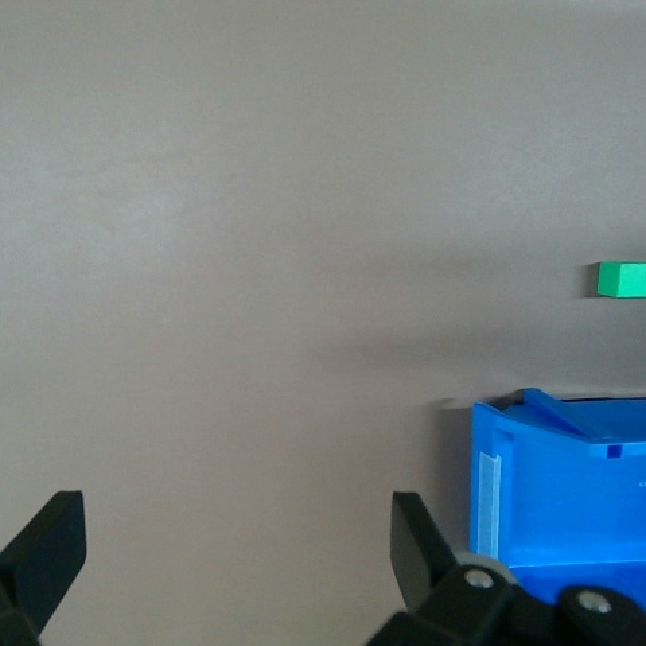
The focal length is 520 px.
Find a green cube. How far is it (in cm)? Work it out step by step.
Location: (622, 279)
Opposite edges: (626, 263), (626, 298)
Span in the image = 298 − 263 = 35 px
Real span ≈ 3.6 cm
Depth = focal length × real span / span in the image = 520 × 3.6 / 35 = 53.5 cm
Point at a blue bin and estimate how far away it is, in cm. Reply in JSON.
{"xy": [586, 485], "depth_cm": 59.6}
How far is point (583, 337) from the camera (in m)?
0.570
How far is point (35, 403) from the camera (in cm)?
59.6
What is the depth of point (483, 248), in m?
0.556
